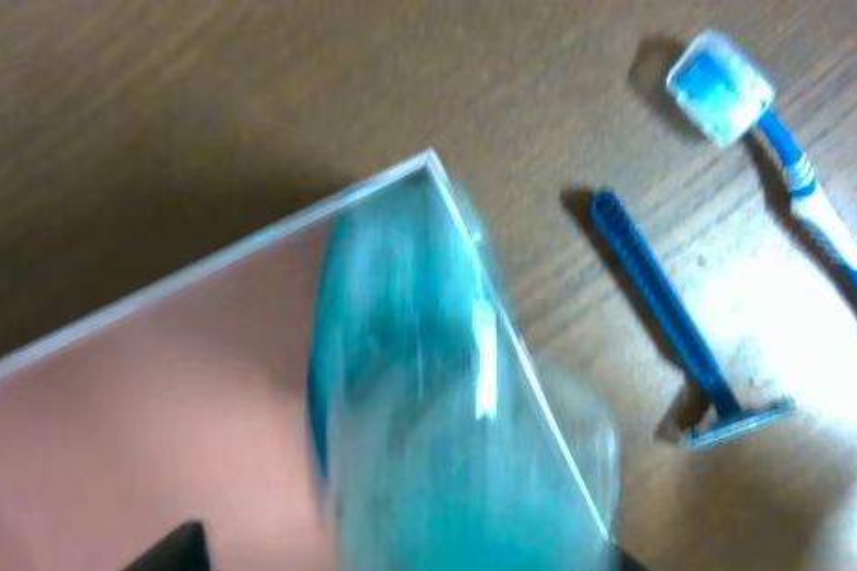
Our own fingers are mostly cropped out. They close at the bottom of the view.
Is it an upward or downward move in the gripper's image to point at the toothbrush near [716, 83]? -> up
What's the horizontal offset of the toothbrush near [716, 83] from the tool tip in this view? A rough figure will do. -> right: 12 centimeters
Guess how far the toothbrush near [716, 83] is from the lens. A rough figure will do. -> 22 centimeters
